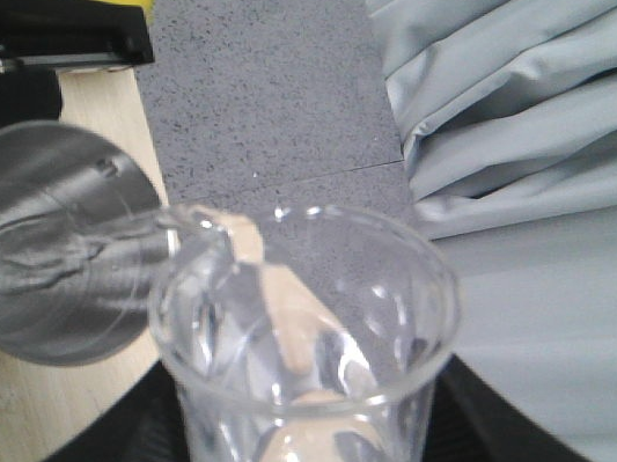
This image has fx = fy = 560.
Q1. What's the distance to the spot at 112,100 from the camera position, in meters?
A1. Looks like 0.287 meters.

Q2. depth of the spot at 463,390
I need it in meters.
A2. Approximately 0.092 meters.

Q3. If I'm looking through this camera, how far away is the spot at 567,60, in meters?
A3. Depth: 0.451 meters.

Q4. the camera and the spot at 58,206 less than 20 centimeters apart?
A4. yes

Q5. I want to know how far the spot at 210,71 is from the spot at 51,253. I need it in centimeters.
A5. Just about 28.8 centimeters.

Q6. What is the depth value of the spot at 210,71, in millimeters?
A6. About 372 millimeters from the camera.

